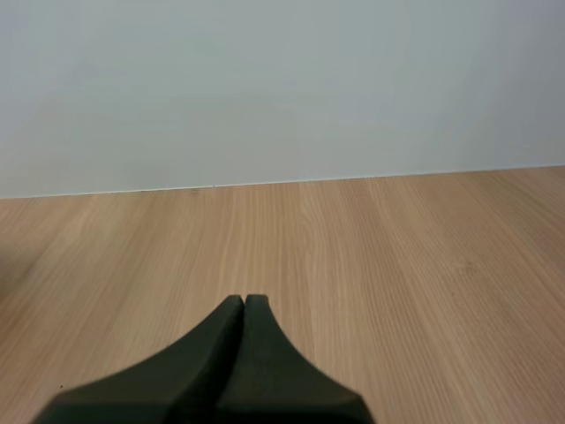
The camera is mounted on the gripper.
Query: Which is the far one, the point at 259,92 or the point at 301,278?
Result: point at 259,92
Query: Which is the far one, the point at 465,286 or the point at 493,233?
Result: point at 493,233
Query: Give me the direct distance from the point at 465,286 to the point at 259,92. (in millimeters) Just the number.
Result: 275
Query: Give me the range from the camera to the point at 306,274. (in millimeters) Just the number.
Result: 303
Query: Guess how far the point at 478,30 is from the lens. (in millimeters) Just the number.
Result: 338
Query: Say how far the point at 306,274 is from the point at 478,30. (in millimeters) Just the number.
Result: 296
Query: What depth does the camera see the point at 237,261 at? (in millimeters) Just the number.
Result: 322
